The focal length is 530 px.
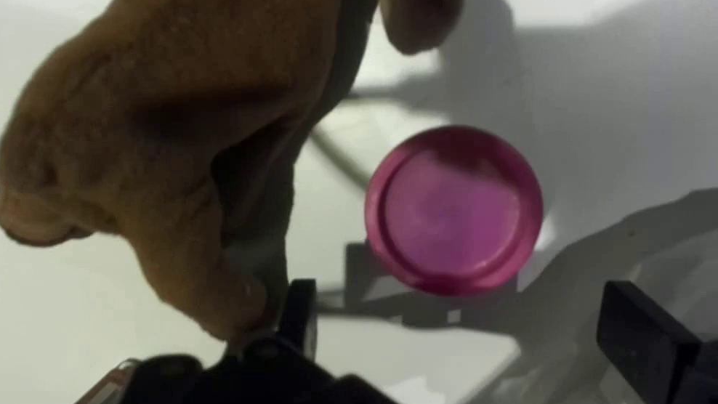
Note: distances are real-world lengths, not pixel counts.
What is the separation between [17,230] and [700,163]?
25.1 centimetres

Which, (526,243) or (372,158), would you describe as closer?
(526,243)

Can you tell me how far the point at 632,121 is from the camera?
0.635 feet

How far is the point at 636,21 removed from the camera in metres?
0.186

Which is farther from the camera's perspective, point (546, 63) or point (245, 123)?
point (546, 63)

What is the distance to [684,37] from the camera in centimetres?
18.6

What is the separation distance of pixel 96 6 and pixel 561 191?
0.625 feet

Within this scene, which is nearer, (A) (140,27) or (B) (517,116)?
(A) (140,27)

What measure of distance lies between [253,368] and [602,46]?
161 mm

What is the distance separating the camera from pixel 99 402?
20.7 centimetres

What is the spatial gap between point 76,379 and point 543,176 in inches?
8.89

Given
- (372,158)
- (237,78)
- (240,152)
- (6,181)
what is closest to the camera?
(6,181)

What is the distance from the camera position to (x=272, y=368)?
108mm

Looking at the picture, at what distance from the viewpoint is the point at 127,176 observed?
0.133 m

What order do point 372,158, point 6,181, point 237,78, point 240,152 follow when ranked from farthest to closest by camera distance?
1. point 372,158
2. point 240,152
3. point 237,78
4. point 6,181

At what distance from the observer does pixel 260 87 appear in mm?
153

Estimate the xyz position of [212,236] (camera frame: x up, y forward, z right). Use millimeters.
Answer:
(-11, 166, -46)

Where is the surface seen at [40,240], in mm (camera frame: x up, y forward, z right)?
(-15, 203, -121)

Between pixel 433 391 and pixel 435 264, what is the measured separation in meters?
0.092

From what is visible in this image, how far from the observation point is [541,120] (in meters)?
0.197

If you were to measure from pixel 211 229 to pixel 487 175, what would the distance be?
0.085 meters

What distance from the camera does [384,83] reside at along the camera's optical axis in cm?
20.1

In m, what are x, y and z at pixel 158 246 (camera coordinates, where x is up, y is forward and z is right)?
(-0.013, 0.154, -0.058)
